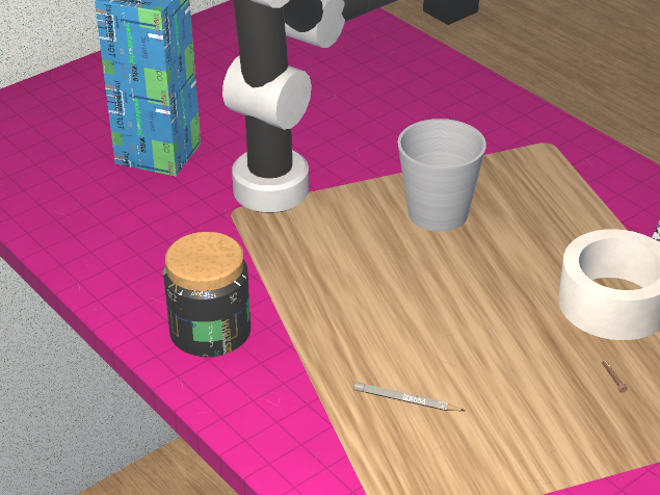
The pencil at 405,397 vs point 265,203: is the first one farther from the camera? (yes/no) Answer: No.
Point 312,98 vs the cup at 440,186: is the first one farther from the camera? (yes/no) Answer: Yes.
Is point 631,271 more distant from the camera than 2 m? (yes/no) Answer: No.
does point 222,186 sit further than 3 m away from the lens
(yes/no) Answer: No.
Is point 288,22 in excess of 2 m from the lens? (yes/no) Answer: No.
Not the pixel distance, the real one: how far is the pencil at 405,397 from the cup at 440,186, in metres? Answer: About 0.24 m.
From this vantage point, how far off is point 147,277, in metres? Answer: About 1.34 m.
